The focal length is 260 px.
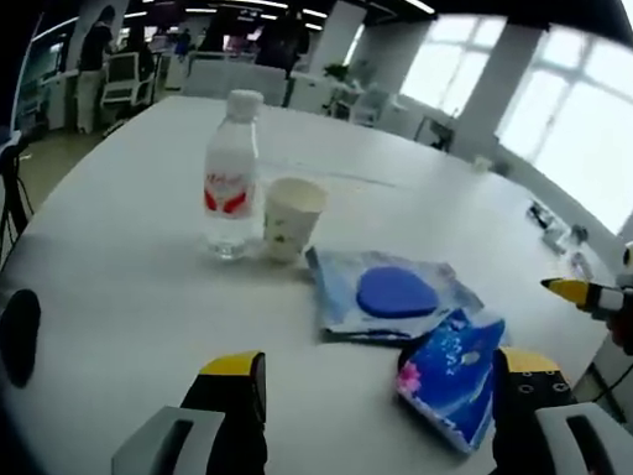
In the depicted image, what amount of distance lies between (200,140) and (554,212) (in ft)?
8.670

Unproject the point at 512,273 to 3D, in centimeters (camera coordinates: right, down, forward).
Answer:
(40.0, 7.6, 42.9)

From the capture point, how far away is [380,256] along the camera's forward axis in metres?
0.344

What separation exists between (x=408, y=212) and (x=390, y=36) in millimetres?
5595

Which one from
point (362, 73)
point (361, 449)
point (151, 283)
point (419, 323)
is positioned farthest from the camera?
point (362, 73)

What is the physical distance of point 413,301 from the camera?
0.949ft

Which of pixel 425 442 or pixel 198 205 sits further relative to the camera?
pixel 198 205

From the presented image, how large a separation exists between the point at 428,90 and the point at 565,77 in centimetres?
218.5

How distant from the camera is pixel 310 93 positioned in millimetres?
2828

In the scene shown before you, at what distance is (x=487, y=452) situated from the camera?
14.9 centimetres

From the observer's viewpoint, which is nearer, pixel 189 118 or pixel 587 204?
pixel 189 118

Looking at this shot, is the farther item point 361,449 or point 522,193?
point 522,193

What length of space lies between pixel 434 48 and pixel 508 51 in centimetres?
152.0

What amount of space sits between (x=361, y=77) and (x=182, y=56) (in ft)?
12.365

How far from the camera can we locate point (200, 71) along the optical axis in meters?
0.870

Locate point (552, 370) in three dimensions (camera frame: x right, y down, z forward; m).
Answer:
(0.087, 0.053, 0.060)

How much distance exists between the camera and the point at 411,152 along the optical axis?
960 mm

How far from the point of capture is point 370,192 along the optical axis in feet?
1.760

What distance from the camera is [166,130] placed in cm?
55.0

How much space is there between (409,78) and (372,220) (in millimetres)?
4397

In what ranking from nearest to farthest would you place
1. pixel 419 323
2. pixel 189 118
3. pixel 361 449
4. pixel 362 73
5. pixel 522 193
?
pixel 361 449
pixel 419 323
pixel 189 118
pixel 522 193
pixel 362 73

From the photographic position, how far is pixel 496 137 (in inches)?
54.82

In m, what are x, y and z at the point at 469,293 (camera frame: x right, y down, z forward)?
(0.202, 0.076, 0.303)
